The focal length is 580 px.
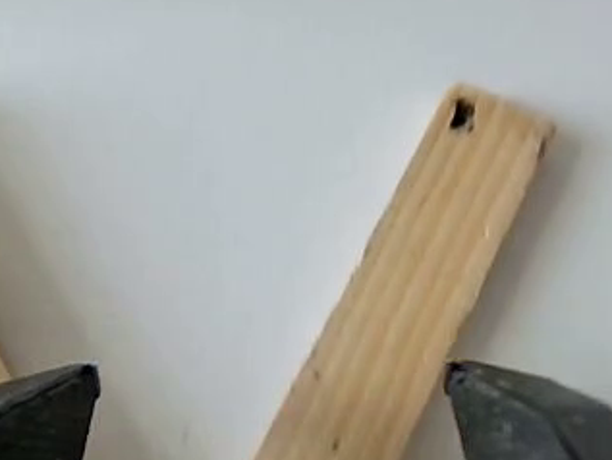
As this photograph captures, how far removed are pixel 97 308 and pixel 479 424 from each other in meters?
0.09

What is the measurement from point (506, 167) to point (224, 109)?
67 mm

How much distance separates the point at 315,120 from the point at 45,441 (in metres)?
0.10

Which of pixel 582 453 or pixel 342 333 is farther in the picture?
pixel 342 333

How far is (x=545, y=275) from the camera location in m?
0.13

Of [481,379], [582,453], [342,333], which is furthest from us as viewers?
[342,333]

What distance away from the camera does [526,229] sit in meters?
0.14

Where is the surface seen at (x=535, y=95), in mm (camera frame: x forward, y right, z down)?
(149, 54, -31)

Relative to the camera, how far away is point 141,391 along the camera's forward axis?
0.405ft

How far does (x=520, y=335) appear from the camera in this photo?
0.417ft

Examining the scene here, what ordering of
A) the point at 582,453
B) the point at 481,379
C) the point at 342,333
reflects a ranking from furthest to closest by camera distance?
1. the point at 342,333
2. the point at 481,379
3. the point at 582,453

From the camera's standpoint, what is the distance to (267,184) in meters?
0.14

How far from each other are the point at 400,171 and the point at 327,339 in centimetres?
4.7

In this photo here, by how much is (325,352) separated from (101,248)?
0.06 m

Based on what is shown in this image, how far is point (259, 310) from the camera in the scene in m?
0.13

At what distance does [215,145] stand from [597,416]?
0.10m

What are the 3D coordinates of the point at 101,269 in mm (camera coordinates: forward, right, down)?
(135, -47, 9)

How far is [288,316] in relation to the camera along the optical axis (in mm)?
129

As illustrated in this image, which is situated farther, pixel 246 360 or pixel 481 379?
pixel 246 360

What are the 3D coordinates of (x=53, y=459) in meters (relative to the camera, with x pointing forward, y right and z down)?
(0.079, -0.036, 0.032)

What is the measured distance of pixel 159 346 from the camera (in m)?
0.13

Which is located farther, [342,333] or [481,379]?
[342,333]

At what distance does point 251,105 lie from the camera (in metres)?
0.15
